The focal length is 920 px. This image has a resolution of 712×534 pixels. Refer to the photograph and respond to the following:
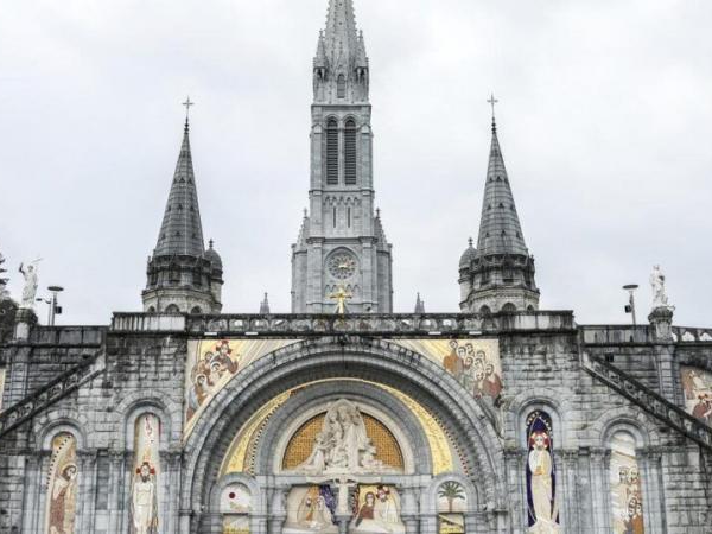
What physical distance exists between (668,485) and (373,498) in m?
9.01

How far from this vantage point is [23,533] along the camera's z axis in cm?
2744

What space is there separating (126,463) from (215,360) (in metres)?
4.15

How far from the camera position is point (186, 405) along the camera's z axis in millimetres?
28703

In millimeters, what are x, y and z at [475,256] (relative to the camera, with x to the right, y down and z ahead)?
(7132, -603, 55117)

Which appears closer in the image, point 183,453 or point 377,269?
point 183,453

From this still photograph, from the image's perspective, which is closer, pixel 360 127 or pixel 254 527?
pixel 254 527

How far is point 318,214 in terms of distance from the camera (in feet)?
246

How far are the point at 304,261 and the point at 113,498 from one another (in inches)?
1917

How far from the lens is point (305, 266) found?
75.3 metres

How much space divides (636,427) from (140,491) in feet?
50.4

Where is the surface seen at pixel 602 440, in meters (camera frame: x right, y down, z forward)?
(7.59, 5.36, 28.45)

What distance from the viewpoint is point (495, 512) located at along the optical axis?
1111 inches

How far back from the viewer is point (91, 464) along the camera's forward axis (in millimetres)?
28003

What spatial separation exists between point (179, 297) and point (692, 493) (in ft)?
109

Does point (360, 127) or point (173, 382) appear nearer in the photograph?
point (173, 382)

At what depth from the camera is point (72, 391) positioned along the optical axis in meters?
28.6

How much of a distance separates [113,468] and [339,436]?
283 inches

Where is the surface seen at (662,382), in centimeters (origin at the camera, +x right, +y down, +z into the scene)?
(1051, 396, 3167)

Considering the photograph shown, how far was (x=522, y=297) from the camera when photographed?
171 ft

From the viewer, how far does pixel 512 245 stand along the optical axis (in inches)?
2081
